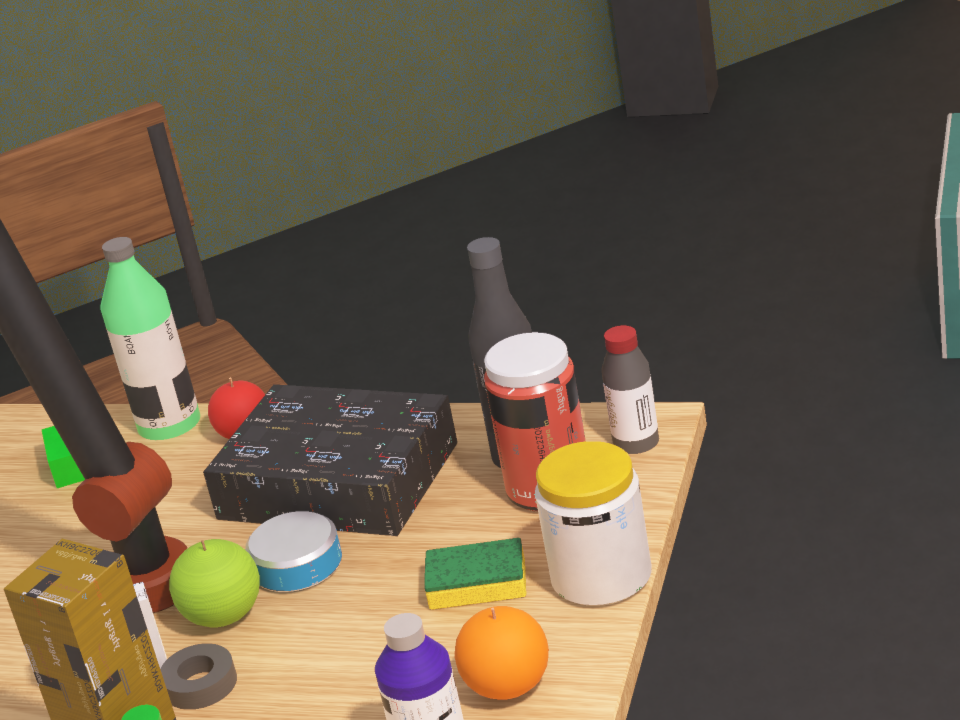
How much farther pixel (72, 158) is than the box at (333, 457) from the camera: 1.17 m.
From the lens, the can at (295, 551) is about 1.76 m away.
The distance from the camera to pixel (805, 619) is 3.04 m.
